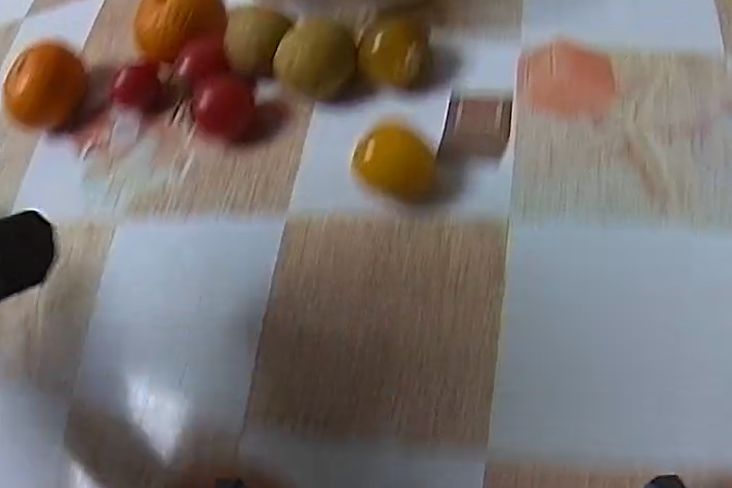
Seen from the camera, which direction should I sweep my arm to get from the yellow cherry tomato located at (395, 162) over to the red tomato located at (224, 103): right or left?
Left

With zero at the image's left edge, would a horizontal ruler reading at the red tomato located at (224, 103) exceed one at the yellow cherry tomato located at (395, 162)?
No

